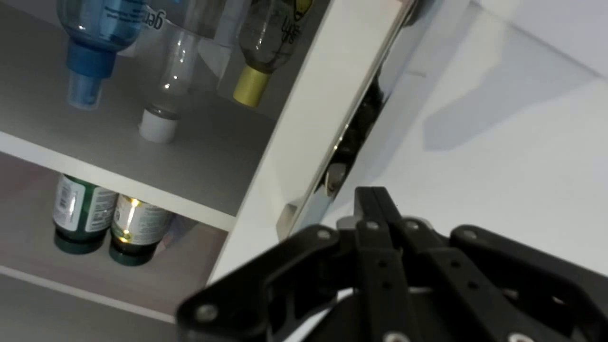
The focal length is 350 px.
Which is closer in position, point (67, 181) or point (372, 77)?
point (372, 77)

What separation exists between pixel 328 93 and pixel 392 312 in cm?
12.7

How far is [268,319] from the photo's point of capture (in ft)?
0.292

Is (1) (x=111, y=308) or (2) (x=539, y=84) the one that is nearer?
(2) (x=539, y=84)

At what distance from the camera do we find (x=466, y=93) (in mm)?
199

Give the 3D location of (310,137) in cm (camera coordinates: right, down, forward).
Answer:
(0.2, -1.9, 19.0)

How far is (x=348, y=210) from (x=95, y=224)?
21.2 cm

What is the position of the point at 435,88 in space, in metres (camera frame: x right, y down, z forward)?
(0.073, -0.047, 0.197)

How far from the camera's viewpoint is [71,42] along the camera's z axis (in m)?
0.218

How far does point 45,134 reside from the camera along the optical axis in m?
0.250

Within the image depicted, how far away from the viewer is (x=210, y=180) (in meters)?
0.300

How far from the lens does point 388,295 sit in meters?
0.084

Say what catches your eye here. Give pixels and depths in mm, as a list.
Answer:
- blue bottle [91, 62]: 224 mm
- yellow-capped bottle [251, 86]: 325 mm
- white cap [158, 125]: 303 mm
- cabinet [328, 80]: 179 mm

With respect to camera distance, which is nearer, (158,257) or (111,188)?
(111,188)

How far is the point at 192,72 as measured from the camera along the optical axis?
27.8 centimetres

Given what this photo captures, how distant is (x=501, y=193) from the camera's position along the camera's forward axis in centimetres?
22.8

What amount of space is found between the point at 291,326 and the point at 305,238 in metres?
0.027

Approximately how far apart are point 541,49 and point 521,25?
0.73 inches
